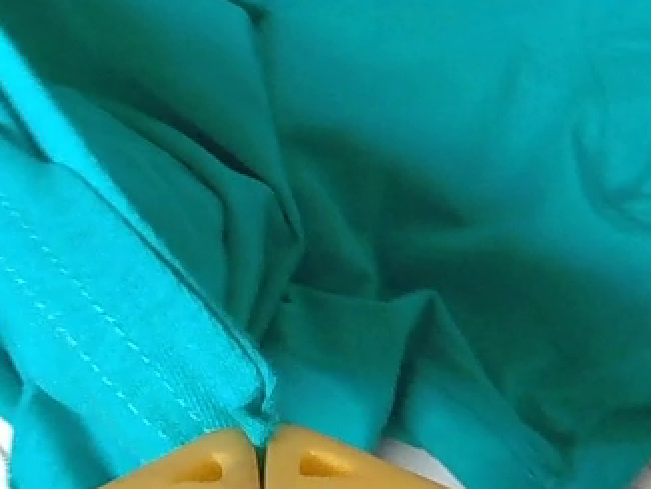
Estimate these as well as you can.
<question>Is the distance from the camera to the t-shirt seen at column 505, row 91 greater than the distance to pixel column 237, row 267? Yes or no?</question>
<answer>yes</answer>
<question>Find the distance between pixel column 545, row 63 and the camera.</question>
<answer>Close to 273 millimetres.</answer>
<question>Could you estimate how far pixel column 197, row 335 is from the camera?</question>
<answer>The depth is 106 millimetres.</answer>
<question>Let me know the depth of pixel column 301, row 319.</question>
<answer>Close to 228 millimetres.</answer>
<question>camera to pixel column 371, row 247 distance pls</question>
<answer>The camera is 259 millimetres from pixel column 371, row 247.</answer>
